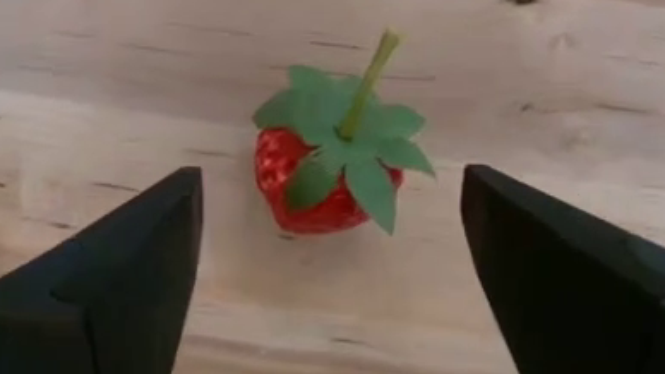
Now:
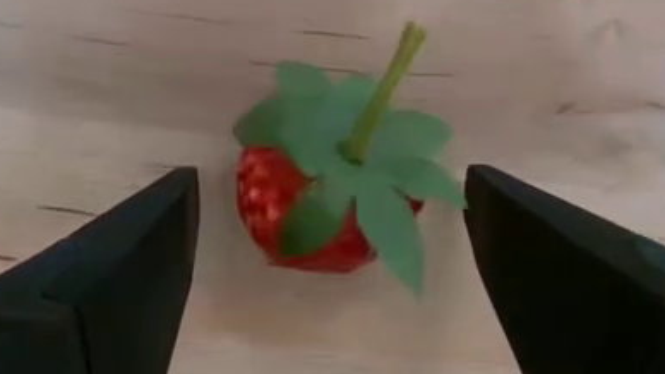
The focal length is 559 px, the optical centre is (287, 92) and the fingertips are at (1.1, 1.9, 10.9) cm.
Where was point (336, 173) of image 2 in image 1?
[331, 146]
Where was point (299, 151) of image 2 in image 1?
[302, 129]
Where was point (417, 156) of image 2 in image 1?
[396, 136]
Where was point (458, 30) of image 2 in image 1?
[438, 42]
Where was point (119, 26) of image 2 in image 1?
[165, 37]
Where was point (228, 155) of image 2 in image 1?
[249, 137]
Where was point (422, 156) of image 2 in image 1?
[400, 137]
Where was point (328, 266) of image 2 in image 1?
[325, 220]
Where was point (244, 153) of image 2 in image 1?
[261, 134]
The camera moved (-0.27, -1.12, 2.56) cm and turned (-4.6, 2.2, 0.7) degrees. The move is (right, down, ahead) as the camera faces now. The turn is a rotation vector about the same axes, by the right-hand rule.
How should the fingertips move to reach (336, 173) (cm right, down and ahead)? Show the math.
Match in image 1: (331, 146)
Lens distortion: small
Without the rotation = (331, 146) rotated by (4.6, -2.2, -0.7) degrees = (310, 100)
Disparity in y = 100 − 173 = -73 px
Pixels from centre = 100 − 92 = 8 px
Depth = (focal length × move down − pixels from centre × move ahead) / disparity = (559 × (-1.12) − 8 × 2.56) / (-73) = (-626.08 − 20.48) / (-73) = -646.56 / (-73) = 8.9 cm
Right of the camera = (x − centre x) × depth / focal length = (336 − 287) × 8.9 / 559 = 0.8 cm
Down from the camera = (y − centre y) × depth / focal length = (173 − 92) × 8.9 / 559 = 1.3 cm
From the fingertips = (right, down, depth) − fingertips = (0.8, 1.3, 8.9) − (1.1, 1.9, 10.9) = (-0.3, -0.6, -2.0) cm
Is that point where the fingertips would close? maybe
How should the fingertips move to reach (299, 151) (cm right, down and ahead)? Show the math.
Match in image 1: (302, 129)
Lens distortion: small
Without the rotation = (302, 129) rotated by (4.6, -2.2, -0.7) degrees = (281, 84)
Disparity in y = 84 − 151 = -67 px
Pixels from centre = 84 − 92 = -8 px
Depth = (focal length × move down − pixels from centre × move ahead) / disparity = (559 × (-1.12) − (-8) × 2.56) / (-67) = (-626.08 − (-20.48)) / (-67) = -605.6 / (-67) = 9.0 cm
Right of the camera = (x − centre x) × depth / focal length = (299 − 287) × 9.0 / 559 = 0.2 cm
Down from the camera = (y − centre y) × depth / focal length = (151 − 92) × 9.0 / 559 = 0.9 cm
From the fingertips = (right, down, depth) − fingertips = (0.2, 0.9, 9.0) − (1.1, 1.9, 10.9) = (-0.9, -1.0, -1.9) cm
Is that point where the fingertips would close? maybe
